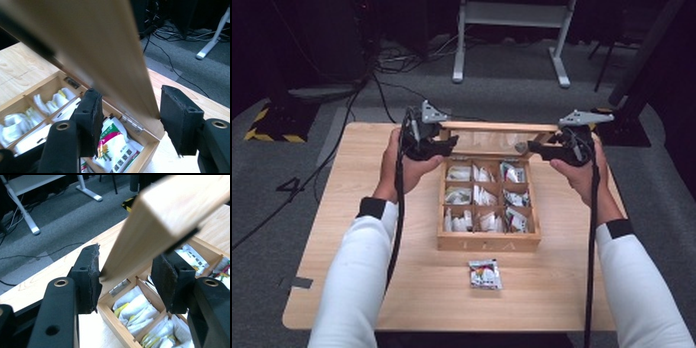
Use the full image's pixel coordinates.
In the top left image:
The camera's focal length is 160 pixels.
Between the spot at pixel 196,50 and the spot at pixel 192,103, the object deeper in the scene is the spot at pixel 196,50.
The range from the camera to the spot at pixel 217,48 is 1.6 metres.
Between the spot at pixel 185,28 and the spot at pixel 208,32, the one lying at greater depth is the spot at pixel 208,32.
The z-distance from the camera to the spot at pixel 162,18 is 1.9 metres.
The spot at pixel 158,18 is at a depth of 1.8 metres.
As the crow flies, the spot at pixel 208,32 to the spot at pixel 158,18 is 0.6 metres.
